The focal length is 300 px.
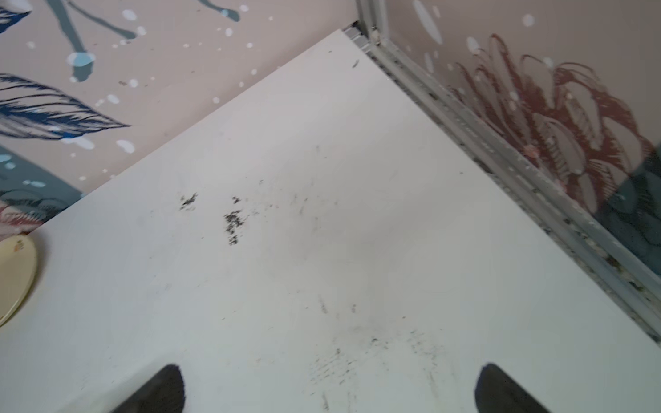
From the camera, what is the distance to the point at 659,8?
0.176m

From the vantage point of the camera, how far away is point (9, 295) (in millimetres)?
448

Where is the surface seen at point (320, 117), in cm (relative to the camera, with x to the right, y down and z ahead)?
(-1.4, -11.9, 43.4)

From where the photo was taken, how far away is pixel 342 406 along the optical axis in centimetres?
26.9

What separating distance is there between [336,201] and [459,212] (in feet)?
0.453

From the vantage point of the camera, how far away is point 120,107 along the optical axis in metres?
0.462

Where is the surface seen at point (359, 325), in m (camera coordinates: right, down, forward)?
(0.029, 0.110, 0.296)

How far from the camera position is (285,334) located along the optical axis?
0.312 m

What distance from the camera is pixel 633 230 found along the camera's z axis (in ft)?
0.917

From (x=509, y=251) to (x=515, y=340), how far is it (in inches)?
2.94

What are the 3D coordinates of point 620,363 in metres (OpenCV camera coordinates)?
(0.224, 0.114, 0.230)

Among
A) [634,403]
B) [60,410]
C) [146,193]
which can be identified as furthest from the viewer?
[146,193]

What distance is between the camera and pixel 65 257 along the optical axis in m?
0.455

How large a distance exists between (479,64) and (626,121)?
158 millimetres

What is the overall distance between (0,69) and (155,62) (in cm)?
17.3

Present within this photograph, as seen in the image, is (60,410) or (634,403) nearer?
(634,403)

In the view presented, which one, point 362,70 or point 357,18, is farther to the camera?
point 357,18

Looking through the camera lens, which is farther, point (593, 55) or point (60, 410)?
point (60, 410)

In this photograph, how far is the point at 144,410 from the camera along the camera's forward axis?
0.249 ft

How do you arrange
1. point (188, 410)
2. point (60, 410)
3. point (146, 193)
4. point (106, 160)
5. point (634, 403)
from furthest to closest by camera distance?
point (106, 160)
point (146, 193)
point (60, 410)
point (188, 410)
point (634, 403)

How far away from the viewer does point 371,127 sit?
40.0 cm

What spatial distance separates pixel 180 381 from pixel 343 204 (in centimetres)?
27.9

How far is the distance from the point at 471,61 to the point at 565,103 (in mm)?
124
